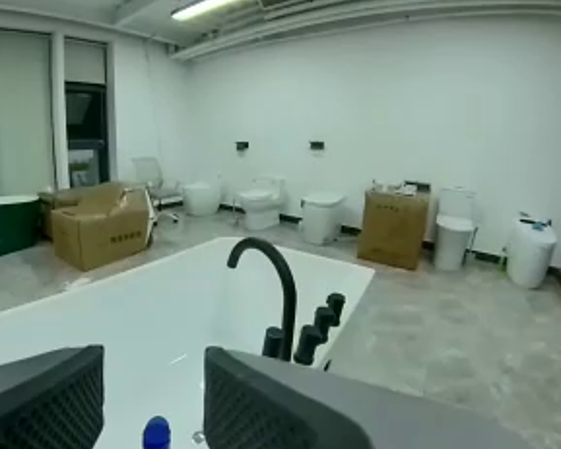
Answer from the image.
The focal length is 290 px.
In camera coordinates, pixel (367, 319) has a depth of 1990mm.
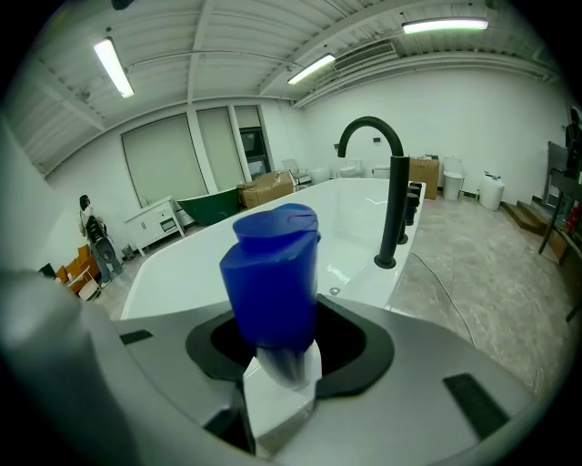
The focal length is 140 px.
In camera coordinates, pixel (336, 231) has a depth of 1145mm.
